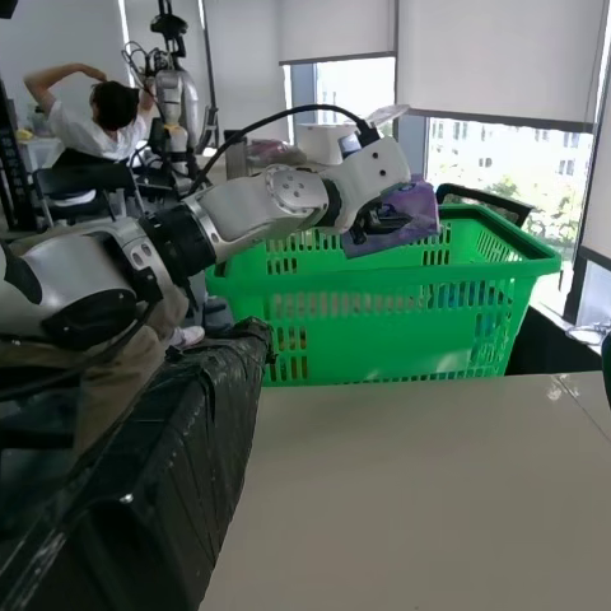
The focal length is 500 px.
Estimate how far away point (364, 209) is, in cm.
49.8
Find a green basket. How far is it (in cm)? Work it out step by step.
Pixel: (432, 308)
Edges: (231, 307), (532, 286)
Apparent size = √((532 − 231)² + (307 − 286)²) = 302 px
Physical size ≈ 31.8 cm
Depth = focal length × physical size / apparent size = 500 × 31.8 / 302 = 52.6 cm
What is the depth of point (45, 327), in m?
0.309
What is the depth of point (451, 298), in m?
0.544
